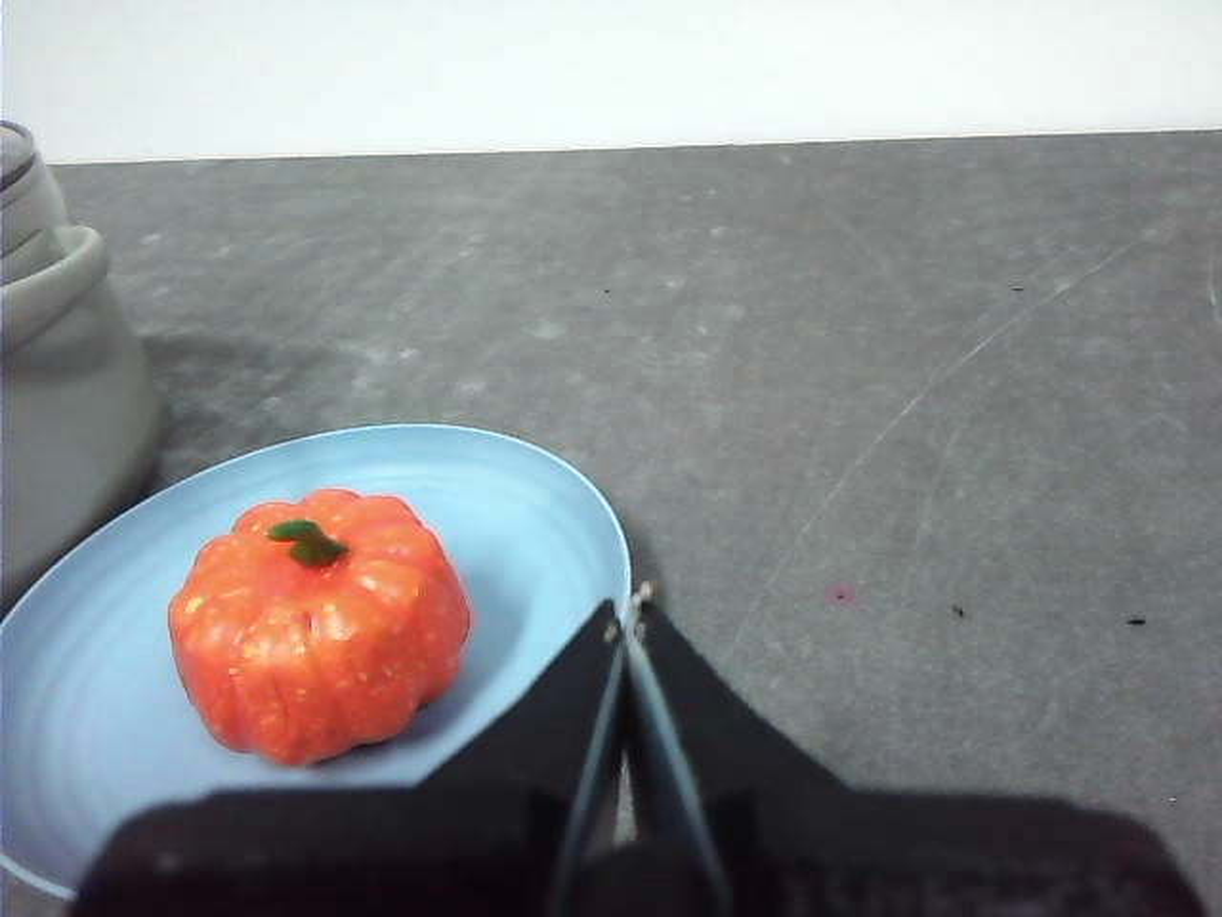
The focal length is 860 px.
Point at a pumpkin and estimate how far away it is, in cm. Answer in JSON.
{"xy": [319, 623], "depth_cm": 22.4}
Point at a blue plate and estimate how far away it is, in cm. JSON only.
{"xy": [518, 518], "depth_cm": 32.9}
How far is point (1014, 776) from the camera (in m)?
0.233
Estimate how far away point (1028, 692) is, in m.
0.254
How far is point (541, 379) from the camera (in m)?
0.427
